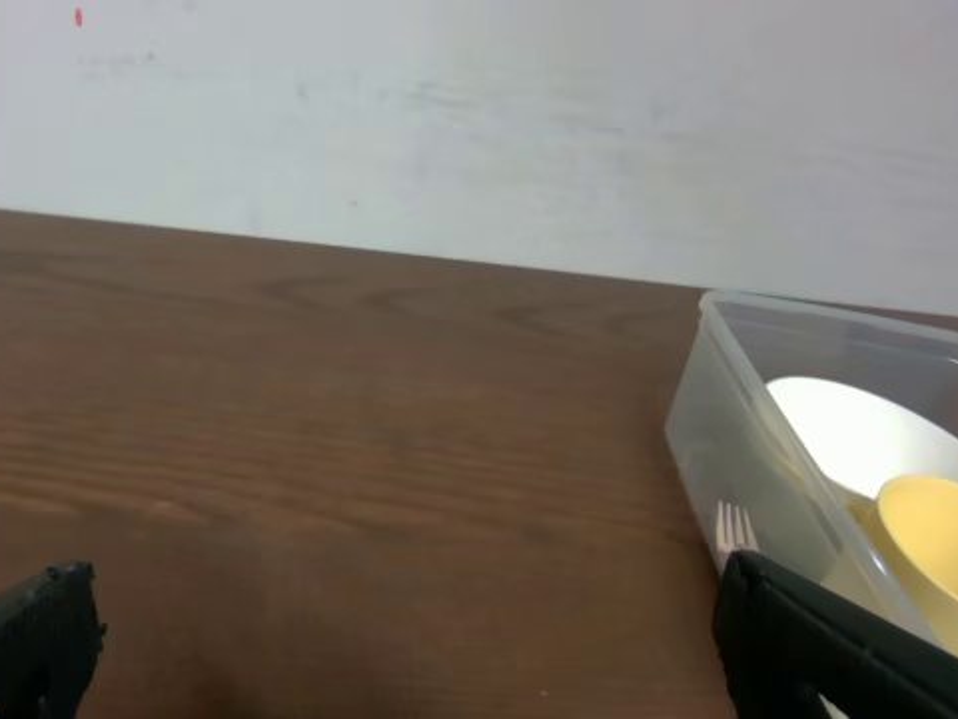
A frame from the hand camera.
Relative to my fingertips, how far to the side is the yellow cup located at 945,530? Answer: Right 9.0 inches.
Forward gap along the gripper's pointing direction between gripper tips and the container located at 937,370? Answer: 11.1 inches.
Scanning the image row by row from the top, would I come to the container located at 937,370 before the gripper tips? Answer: Yes.
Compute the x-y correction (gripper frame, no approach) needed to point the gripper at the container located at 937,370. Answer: Right 13.1 inches and down 4.2 inches.
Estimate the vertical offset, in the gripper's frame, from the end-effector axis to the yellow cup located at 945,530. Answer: Down 4.2 inches.
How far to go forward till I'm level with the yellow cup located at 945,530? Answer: 5.4 inches.
